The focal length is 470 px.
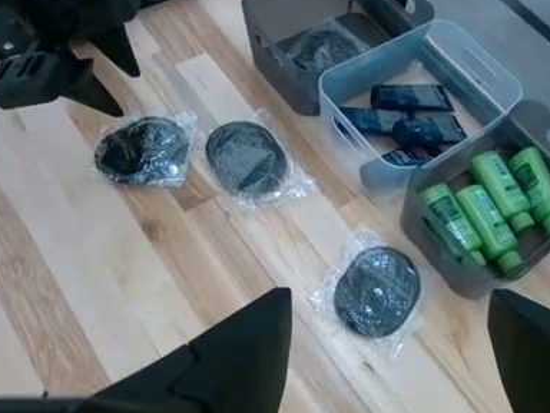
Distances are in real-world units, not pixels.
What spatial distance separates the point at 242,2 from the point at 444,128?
26.8 centimetres

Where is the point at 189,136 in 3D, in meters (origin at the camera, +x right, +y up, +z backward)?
(-0.093, 0.078, -0.547)

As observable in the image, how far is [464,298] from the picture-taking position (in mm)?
445

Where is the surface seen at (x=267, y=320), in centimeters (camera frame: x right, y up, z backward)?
(-0.1, -2.1, -8.6)

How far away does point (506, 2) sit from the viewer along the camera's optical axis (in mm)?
1953

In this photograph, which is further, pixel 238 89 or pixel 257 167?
pixel 238 89

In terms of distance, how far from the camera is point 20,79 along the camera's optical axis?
0.374m

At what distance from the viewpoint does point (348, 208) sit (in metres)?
0.500

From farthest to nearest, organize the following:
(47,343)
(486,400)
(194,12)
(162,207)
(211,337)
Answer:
(194,12), (162,207), (47,343), (486,400), (211,337)

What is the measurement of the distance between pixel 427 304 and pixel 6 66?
0.411 m

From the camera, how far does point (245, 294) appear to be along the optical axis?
1.491ft

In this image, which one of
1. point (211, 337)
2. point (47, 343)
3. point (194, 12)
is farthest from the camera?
point (194, 12)

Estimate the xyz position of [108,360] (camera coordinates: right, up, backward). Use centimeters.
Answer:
(-14.5, -13.7, -42.8)

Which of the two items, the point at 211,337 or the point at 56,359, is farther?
the point at 56,359

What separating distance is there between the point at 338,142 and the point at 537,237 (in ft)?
0.784

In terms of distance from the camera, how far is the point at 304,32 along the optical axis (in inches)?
23.97

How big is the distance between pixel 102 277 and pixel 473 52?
1.531 ft

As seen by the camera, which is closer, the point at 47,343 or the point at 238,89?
the point at 47,343

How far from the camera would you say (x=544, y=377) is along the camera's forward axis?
72mm

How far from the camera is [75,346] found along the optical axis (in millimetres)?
436

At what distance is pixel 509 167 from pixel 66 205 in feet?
1.566

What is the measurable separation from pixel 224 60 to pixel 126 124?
0.145 metres

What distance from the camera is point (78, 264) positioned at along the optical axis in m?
0.475
